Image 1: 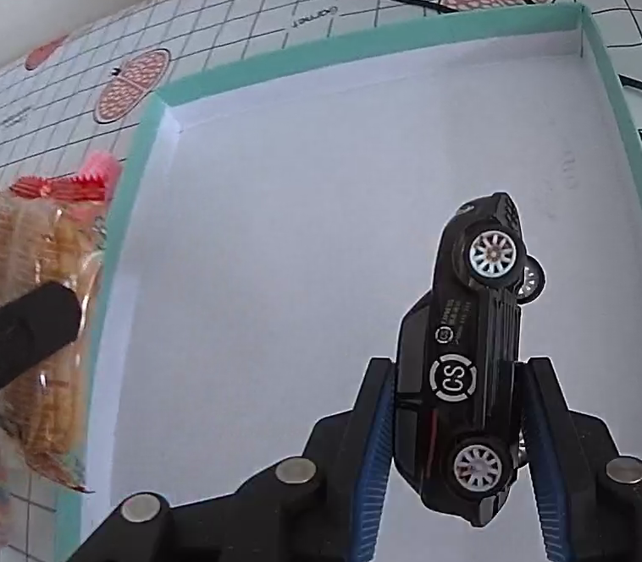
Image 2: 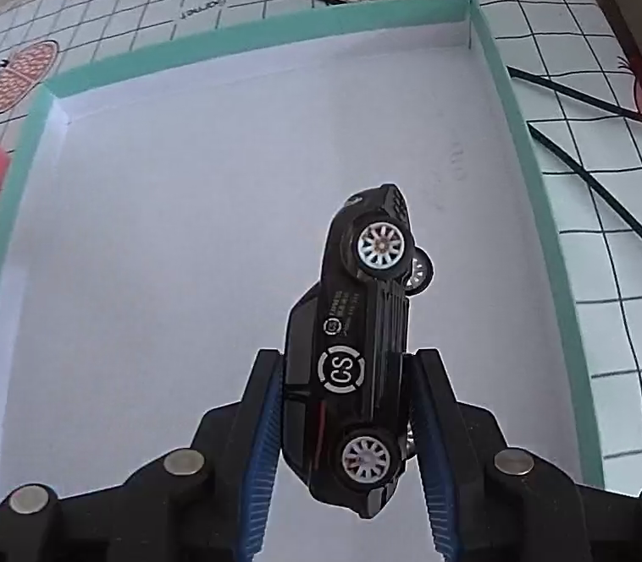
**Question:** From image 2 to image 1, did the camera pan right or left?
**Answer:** left

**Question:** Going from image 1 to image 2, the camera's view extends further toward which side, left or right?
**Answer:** right

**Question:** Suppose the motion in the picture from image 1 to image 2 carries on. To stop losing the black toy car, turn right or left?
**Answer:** left

